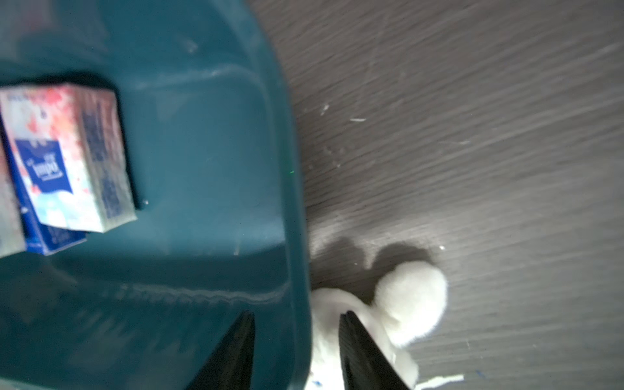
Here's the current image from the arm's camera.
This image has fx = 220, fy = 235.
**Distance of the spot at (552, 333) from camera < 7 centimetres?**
Nope.

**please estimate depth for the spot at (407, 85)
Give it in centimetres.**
10.3 centimetres.

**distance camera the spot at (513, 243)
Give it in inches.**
4.4 inches.

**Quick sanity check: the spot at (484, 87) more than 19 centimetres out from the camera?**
Nope.

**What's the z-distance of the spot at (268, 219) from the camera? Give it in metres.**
0.134 metres.

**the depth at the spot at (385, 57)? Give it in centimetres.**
10.2 centimetres.

